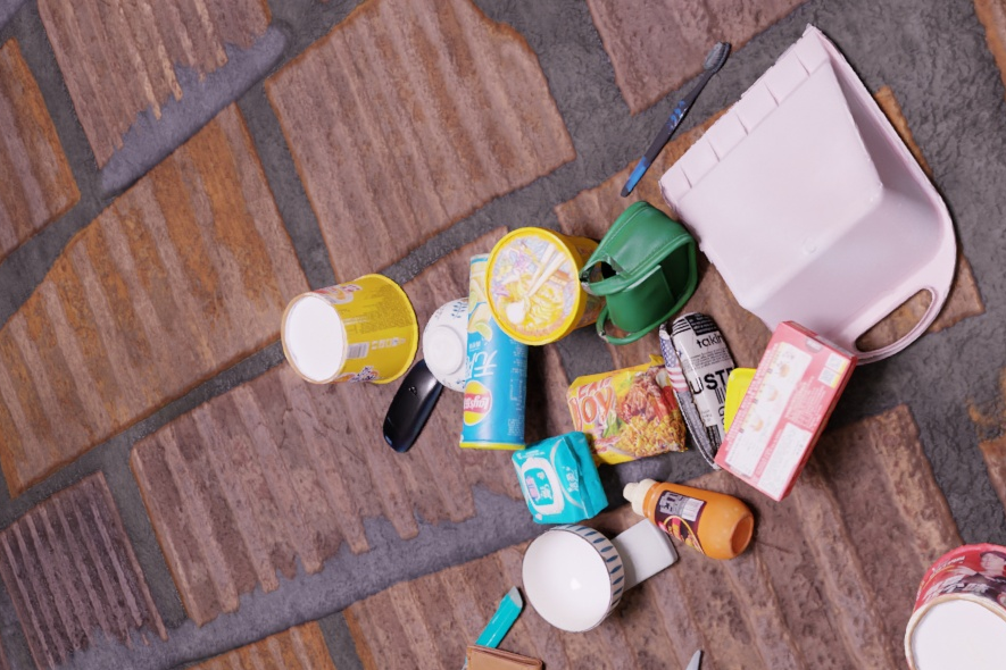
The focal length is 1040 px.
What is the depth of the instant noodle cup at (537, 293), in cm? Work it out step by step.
Edge pixels: (539, 227), (539, 346)
Real size ≈ 12.5 cm
Size in the image = 346 − 227 = 119 px
Depth = focal length × real size ÷ size in the image = 1040 × 12.5 ÷ 119 = 109.2 cm
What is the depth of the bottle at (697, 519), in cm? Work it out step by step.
Edge pixels: (623, 496), (754, 529)
Real size ≈ 14.3 cm
Size in the image = √((754 − 623)² + (529 − 496)²) = 135 px
Depth = focal length × real size ÷ size in the image = 1040 × 14.3 ÷ 135 = 110.2 cm
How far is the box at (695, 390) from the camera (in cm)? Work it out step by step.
Edge pixels: (667, 321), (717, 466)
Real size ≈ 15.7 cm
Size in the image = √((717 − 667)² + (466 − 321)²) = 153 px
Depth = focal length × real size ÷ size in the image = 1040 × 15.7 ÷ 153 = 106.7 cm
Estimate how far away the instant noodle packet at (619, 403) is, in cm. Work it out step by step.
Edge pixels: (575, 429), (676, 400)
Real size ≈ 11.4 cm
Size in the image = √((676 − 575)² + (429 − 400)²) = 105 px
Depth = focal length × real size ÷ size in the image = 1040 × 11.4 ÷ 105 = 112.9 cm
